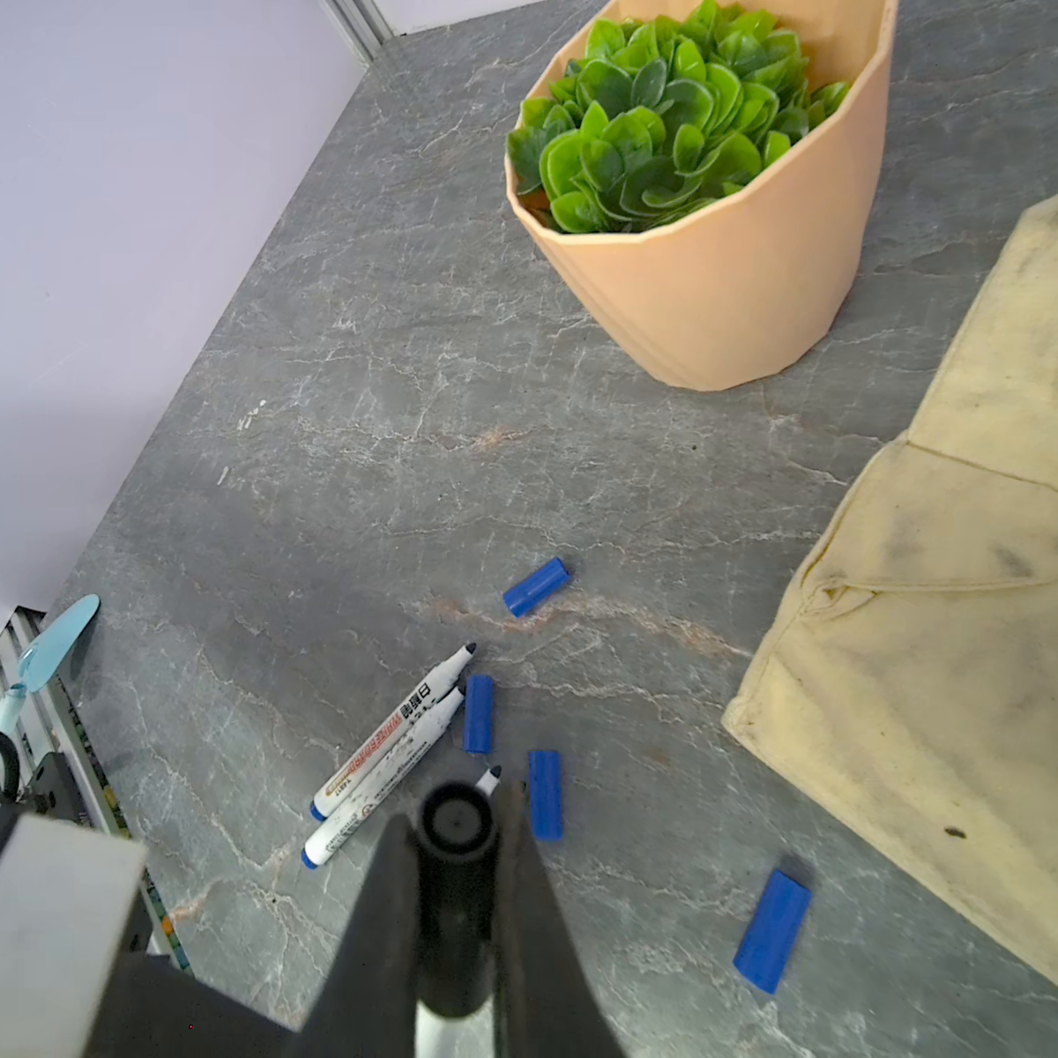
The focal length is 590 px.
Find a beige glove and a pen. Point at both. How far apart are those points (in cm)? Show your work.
Beige glove: pixel (1014, 689), depth ≈ 19.5 cm
Pen: pixel (443, 674), depth ≈ 31.0 cm
Gap in the image plane ≈ 19.1 cm
Depth gap = 31.0 - 19.5 = 11.5 cm
Total distance = √(gap in the image plane² + depth gap²) = √(19.1² + 11.5²) = 22.3 cm
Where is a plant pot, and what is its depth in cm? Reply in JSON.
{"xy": [714, 295], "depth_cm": 21.9}
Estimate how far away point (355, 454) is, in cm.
43.0
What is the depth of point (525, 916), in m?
0.069
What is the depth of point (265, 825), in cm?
35.2
